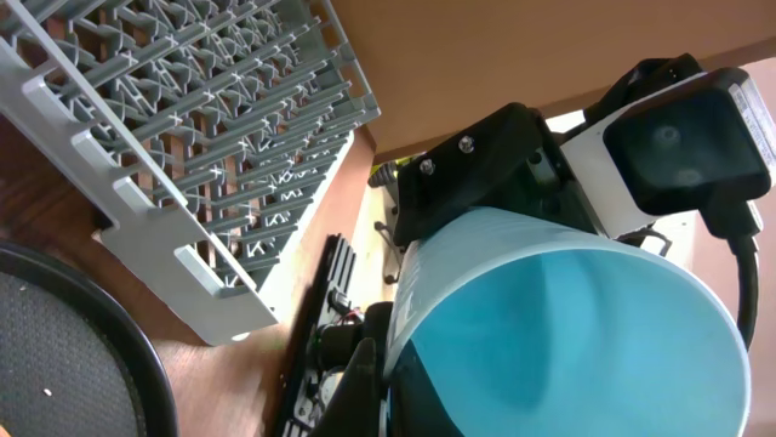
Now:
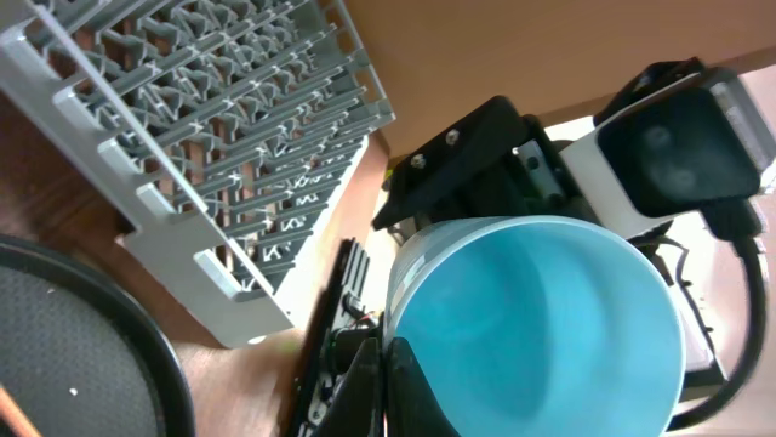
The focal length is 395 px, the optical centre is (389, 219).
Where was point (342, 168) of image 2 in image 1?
[327, 163]
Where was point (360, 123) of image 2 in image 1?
[346, 118]
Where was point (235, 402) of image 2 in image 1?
[219, 400]
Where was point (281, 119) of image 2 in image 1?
[265, 113]
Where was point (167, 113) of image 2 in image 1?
[146, 106]
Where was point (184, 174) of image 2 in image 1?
[164, 168]
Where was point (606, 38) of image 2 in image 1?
[589, 35]
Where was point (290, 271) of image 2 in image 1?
[274, 266]
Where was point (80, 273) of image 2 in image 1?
[54, 270]
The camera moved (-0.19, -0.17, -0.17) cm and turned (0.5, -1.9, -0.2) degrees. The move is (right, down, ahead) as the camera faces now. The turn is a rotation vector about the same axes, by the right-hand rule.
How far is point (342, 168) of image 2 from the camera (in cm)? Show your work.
Same point in image 1: (327, 163)
Lens distortion: small
With the camera's turn undone = (327, 163) rotated by (-0.5, 1.9, 0.2) degrees = (341, 167)
Disparity in x = 341 - 342 = -1 px, too small to triangulate
Depth ~ 58.0 cm
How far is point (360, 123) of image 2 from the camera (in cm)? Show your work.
Same point in image 1: (346, 118)
Lens distortion: small
With the camera's turn undone = (346, 118) rotated by (-0.5, 1.9, 0.2) degrees = (360, 122)
Disparity in y = 122 - 123 = -1 px, too small to triangulate
Depth ~ 68.0 cm
